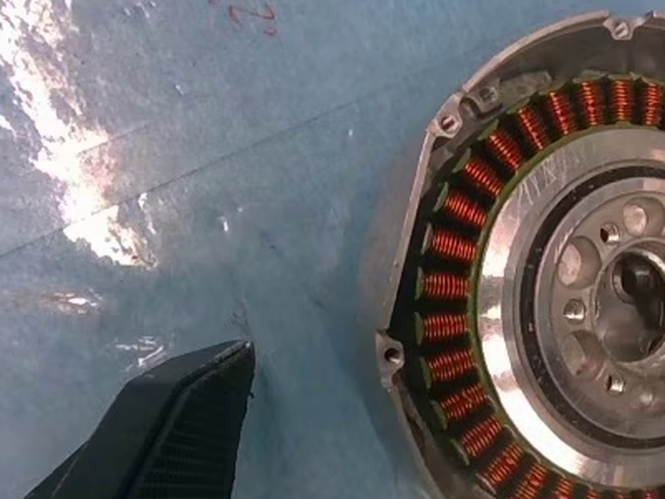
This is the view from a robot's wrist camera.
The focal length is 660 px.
the point at column 475, row 360 vs the point at column 186, row 387 depth delta: 1 in.
nearer item, the motor housing @ column 453, row 276 vs the point at column 417, row 43: The motor housing @ column 453, row 276.
the point at column 501, row 460 z distance from camera: 4 in.
